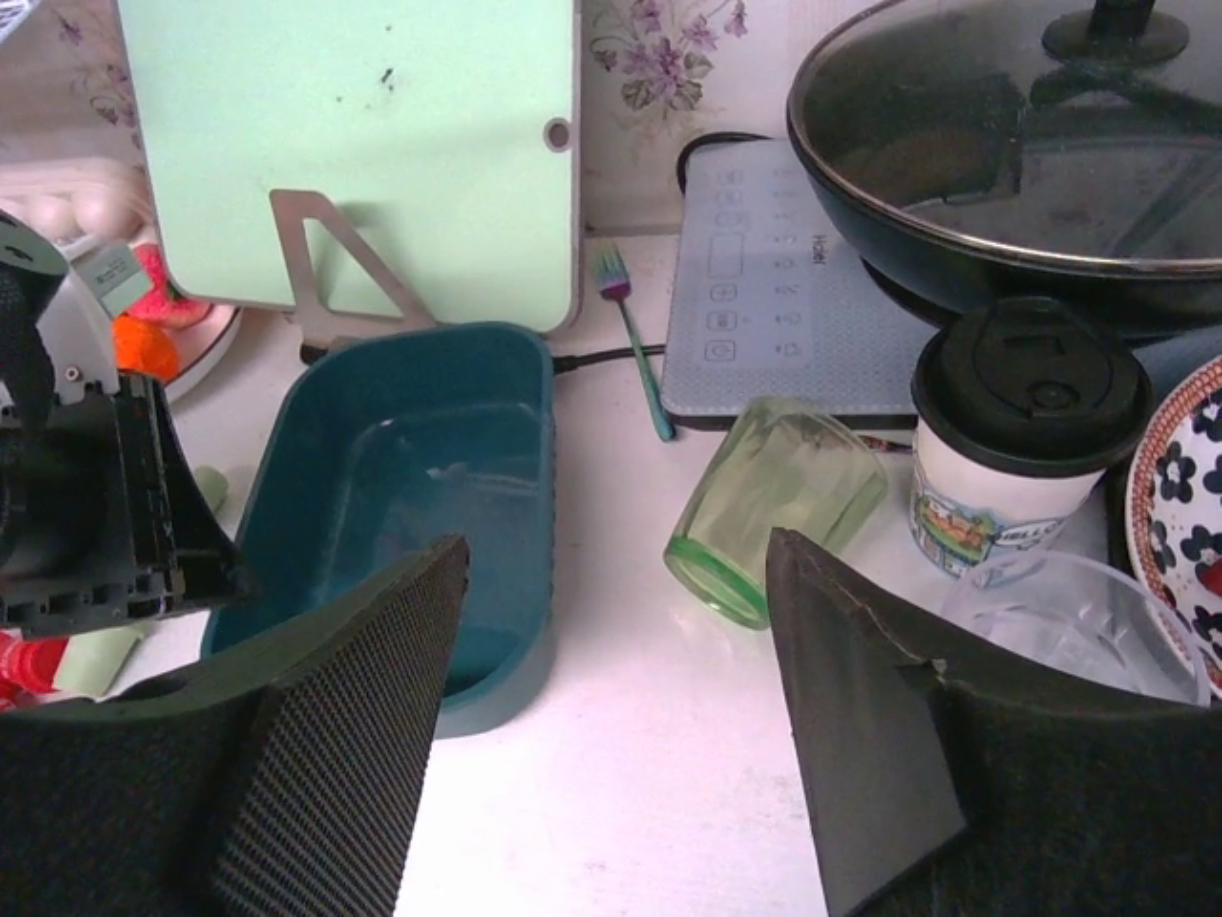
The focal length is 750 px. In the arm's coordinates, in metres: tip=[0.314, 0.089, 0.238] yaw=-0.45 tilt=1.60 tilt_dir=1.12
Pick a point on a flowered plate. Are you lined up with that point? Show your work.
Flowered plate: at (1173, 497)
Spot straight below the gripper: (699, 853)
Offset right in the picture ≈ 0.221 m
Offset up in the picture ≈ 0.120 m
Picture right, in the arm's axes = (cos(yaw), sin(yaw)) = (cos(-0.45), sin(-0.45)) = (0.900, -0.435)
Picture up, in the arm's axes = (-sin(yaw), cos(yaw)) = (0.435, 0.900)
Move = offset right · picture right + offset up · picture up = 0.221 · (0.900, -0.435) + 0.120 · (0.435, 0.900) = (0.251, 0.012) m
Goal = tip + move = (0.314, 0.089) + (0.251, 0.012) = (0.565, 0.101) m
Distance to move = √(0.251² + 0.012²) = 0.251 m
Lined up (within 0.02 m)? 0.251 ≥ 0.02, so no
